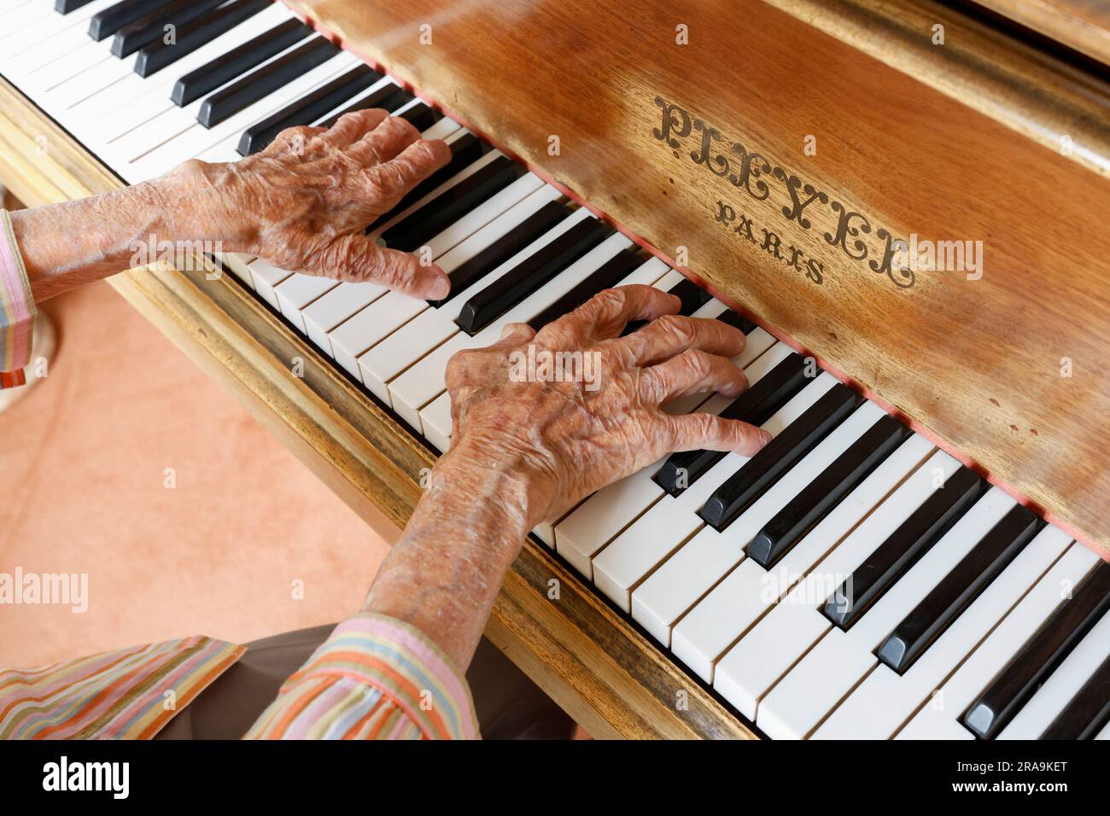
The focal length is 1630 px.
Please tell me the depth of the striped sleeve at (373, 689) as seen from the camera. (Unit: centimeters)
Looks like 63.8 cm.
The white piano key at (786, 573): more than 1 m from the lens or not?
No
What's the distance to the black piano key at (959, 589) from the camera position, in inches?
Maybe 27.4 in.
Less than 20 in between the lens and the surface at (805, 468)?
No
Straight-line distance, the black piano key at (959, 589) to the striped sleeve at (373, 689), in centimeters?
Around 25.3 cm, point to point.
